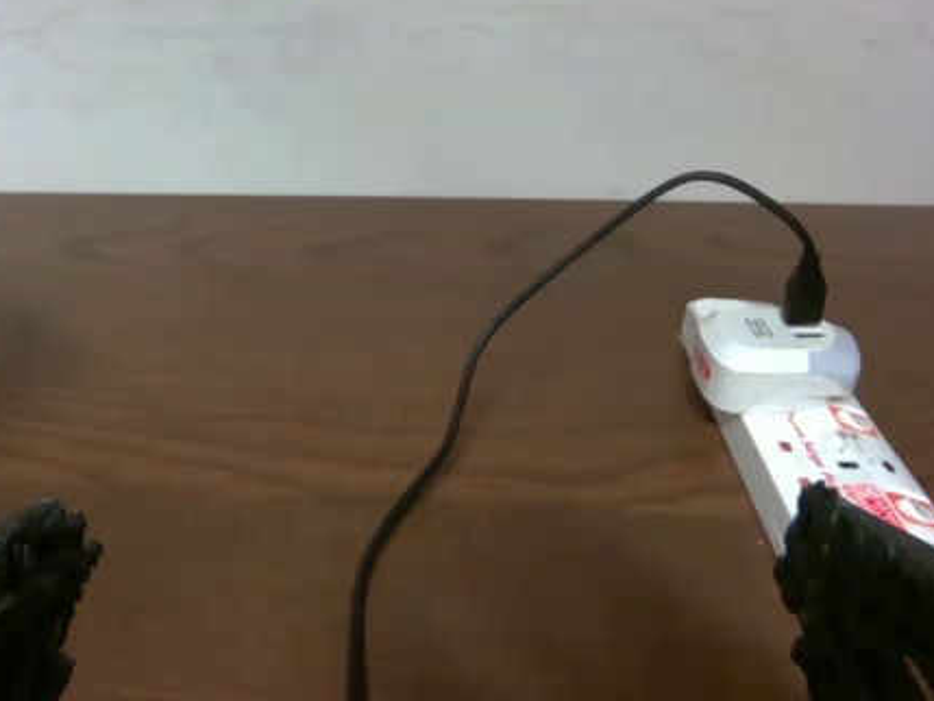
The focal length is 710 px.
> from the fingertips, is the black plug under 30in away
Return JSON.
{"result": true}
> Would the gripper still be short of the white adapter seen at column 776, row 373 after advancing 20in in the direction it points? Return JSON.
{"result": false}
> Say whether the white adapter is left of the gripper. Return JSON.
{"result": false}
